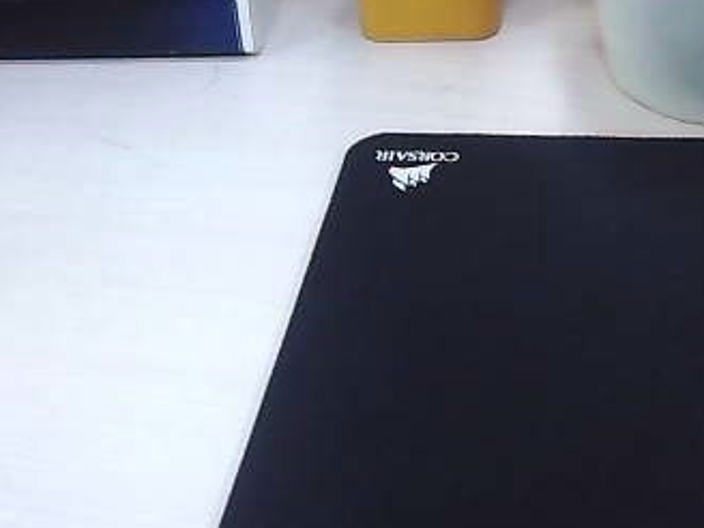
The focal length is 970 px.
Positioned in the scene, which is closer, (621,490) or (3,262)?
(621,490)

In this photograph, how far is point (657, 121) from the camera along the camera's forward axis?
34.0 centimetres

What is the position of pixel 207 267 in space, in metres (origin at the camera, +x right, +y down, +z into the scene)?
(-0.047, 0.001, 0.323)

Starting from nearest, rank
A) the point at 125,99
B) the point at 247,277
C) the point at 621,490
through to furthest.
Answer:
the point at 621,490 → the point at 247,277 → the point at 125,99

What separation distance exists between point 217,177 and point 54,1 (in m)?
0.117

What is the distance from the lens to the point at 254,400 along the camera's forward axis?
27.7 cm

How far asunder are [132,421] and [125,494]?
24 mm

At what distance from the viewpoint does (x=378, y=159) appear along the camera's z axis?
0.342 metres

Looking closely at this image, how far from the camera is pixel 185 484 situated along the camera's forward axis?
25.9 cm

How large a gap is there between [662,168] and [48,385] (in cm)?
20.2

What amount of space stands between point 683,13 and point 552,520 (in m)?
0.168

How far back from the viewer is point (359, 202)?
0.327 metres

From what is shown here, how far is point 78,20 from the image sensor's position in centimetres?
41.0

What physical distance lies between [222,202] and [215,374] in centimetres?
8.2

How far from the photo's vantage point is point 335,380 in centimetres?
27.0

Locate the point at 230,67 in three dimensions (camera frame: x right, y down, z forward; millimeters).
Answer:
(-52, -84, 417)

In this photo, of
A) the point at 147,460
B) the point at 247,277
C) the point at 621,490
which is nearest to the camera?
the point at 621,490

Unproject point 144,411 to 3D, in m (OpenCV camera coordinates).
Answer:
(-0.057, 0.041, 0.281)

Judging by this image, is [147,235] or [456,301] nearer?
[456,301]

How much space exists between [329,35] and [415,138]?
9.9cm

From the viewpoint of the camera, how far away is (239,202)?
1.139 feet

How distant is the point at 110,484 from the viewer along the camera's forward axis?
0.264 metres

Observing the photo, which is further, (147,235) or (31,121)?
(31,121)
